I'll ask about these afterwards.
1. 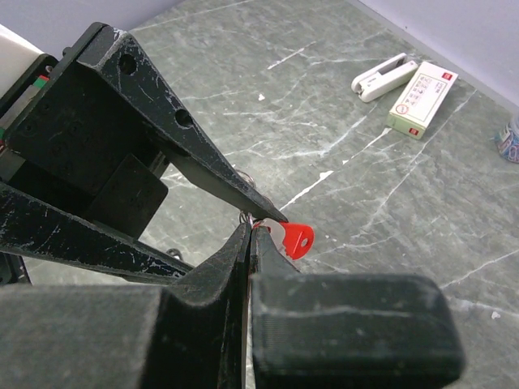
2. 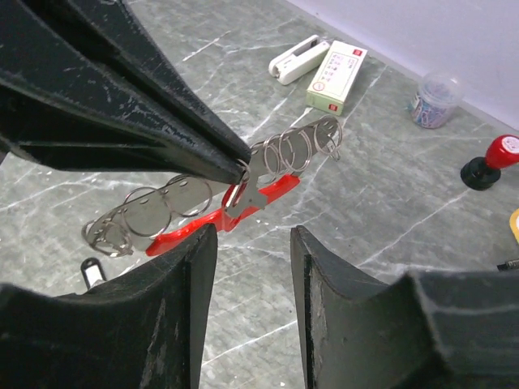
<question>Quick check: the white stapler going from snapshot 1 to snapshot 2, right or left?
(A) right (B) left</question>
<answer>B</answer>
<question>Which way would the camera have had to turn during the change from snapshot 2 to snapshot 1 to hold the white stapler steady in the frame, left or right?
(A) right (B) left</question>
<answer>A</answer>
